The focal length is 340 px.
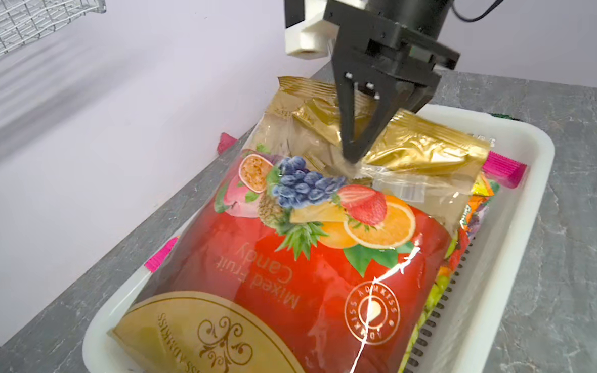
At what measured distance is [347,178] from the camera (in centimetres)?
24.0

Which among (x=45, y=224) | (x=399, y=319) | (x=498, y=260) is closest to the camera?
(x=399, y=319)

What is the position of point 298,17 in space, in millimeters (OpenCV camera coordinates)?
(2, -110, 252)

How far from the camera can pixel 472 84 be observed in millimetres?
554

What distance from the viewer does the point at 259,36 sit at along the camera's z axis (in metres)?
0.644

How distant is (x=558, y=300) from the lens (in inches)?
11.00

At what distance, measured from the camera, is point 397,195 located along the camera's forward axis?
0.226 metres

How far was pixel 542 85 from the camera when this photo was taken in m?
0.502

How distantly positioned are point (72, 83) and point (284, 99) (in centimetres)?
32.8

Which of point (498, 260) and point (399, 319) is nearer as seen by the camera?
point (399, 319)

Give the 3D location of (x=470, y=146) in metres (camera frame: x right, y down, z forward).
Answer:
(0.120, -0.025, 0.226)

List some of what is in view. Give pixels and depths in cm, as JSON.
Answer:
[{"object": "magenta bag", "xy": [503, 168], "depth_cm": 28.8}]

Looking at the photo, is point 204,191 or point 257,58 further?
point 257,58

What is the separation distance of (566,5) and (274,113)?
0.476 m

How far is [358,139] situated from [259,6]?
488 mm

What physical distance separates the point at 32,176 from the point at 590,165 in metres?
0.668

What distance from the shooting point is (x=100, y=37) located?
0.481 metres

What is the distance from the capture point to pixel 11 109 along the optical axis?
1.419 ft
